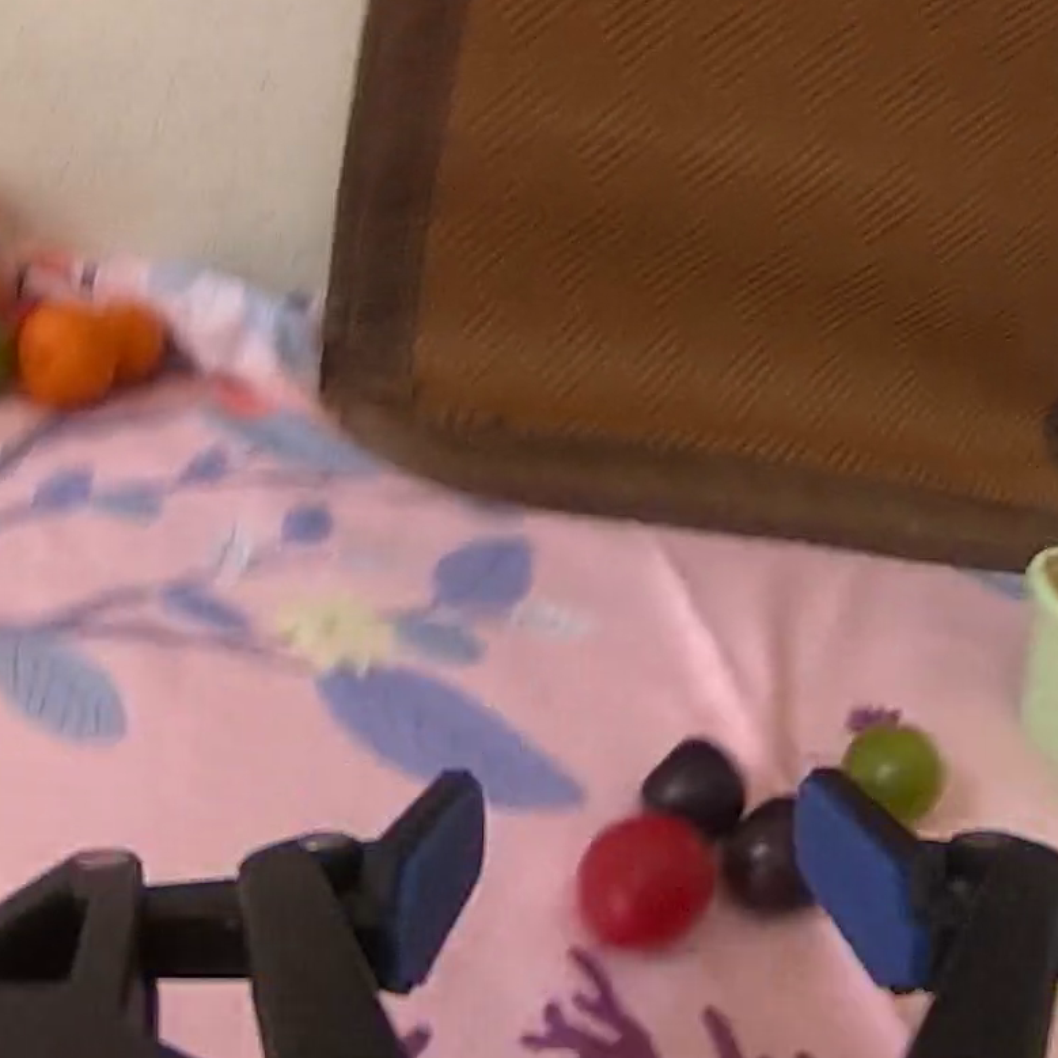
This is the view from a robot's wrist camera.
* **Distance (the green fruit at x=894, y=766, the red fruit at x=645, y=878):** 9.0 centimeters
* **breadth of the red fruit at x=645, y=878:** 2.9 centimeters
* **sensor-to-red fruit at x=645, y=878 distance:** 20.1 centimeters
